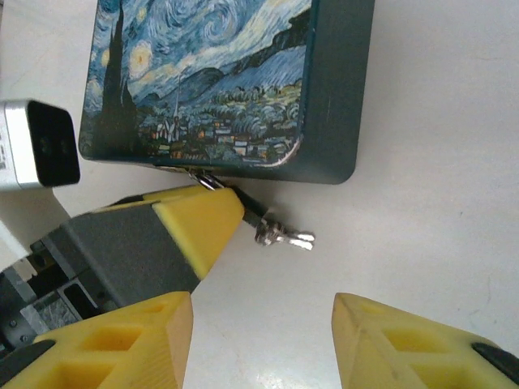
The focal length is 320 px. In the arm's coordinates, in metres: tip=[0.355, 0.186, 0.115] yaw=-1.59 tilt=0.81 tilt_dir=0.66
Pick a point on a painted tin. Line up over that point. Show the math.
Painted tin: pixel (219, 81)
Spot straight below the gripper: (360, 276)
Offset right in the image ≈ -0.039 m
Offset up in the image ≈ 0.093 m
Image right, in the arm's axes = (cos(yaw), sin(yaw)) = (cos(-1.59), sin(-1.59)) = (-0.019, -1.000)
Image up, in the arm's axes = (-sin(yaw), cos(yaw)) = (1.000, -0.019)
Move = offset right * image right + offset up * image up = -0.039 * (-0.019, -1.000) + 0.093 * (1.000, -0.019) = (0.094, 0.037) m
New position = tip + move = (0.355, 0.186) + (0.094, 0.037) = (0.449, 0.223) m
Length of the move = sqrt(0.094^2 + 0.037^2) = 0.101 m
Lined up already (within 0.02 m)? 0.101 >= 0.02, so no
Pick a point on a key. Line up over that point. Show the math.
Key: pixel (285, 237)
Spot straight below the gripper: (360, 276)
Offset right in the image ≈ -0.045 m
Offset up in the image ≈ 0.022 m
Image right, in the arm's axes = (cos(yaw), sin(yaw)) = (cos(-1.59), sin(-1.59)) = (-0.019, -1.000)
Image up, in the arm's axes = (-sin(yaw), cos(yaw)) = (1.000, -0.019)
Move = offset right * image right + offset up * image up = -0.045 * (-0.019, -1.000) + 0.022 * (1.000, -0.019) = (0.023, 0.045) m
New position = tip + move = (0.355, 0.186) + (0.023, 0.045) = (0.378, 0.231) m
Length of the move = sqrt(0.023^2 + 0.045^2) = 0.051 m
Lined up already (within 0.02 m)? 0.051 >= 0.02, so no
